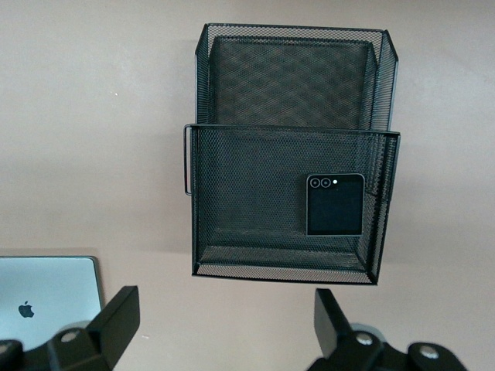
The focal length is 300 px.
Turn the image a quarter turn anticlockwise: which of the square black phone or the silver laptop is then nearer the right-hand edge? The silver laptop
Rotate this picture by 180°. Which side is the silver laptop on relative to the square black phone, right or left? Right
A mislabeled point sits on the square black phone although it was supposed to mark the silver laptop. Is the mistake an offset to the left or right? Right
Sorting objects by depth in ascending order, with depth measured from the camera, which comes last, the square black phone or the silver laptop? The silver laptop
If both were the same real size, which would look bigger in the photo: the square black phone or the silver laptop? The square black phone
